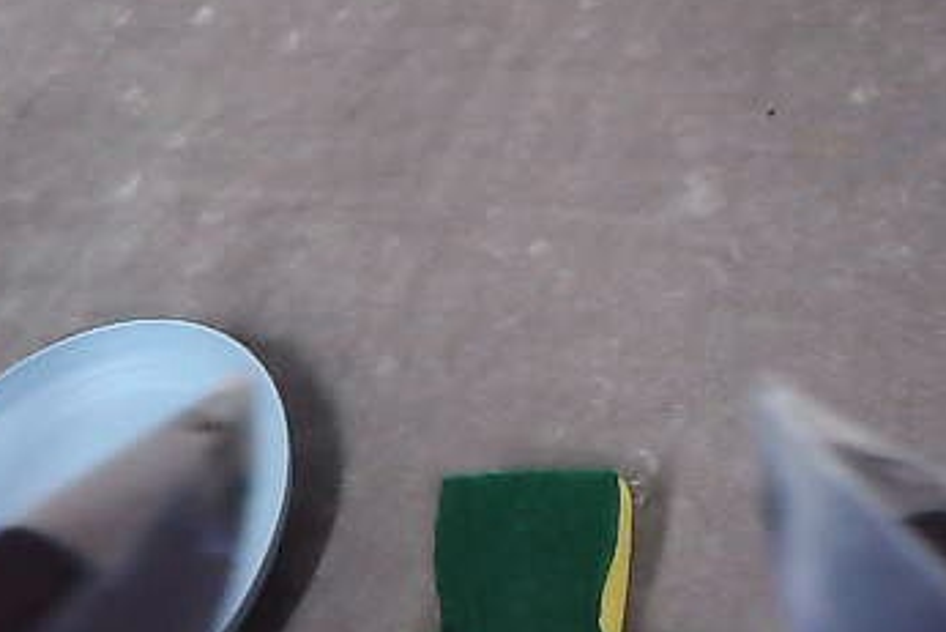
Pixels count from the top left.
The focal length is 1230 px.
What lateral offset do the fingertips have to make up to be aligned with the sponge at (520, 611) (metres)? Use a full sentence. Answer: The lateral shift required before the jaws line up with the sponge at (520, 611) is 0.005m to the right.
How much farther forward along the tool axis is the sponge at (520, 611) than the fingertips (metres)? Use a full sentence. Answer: The forward offset of the sponge at (520, 611) from the gripper's fingertips along the gripper's axis is 0.212m.
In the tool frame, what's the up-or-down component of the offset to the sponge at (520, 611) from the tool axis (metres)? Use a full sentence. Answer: The vertical component of the sponge at (520, 611)'s offset from the gripper axis, in the wrist image, is 0.208m down.
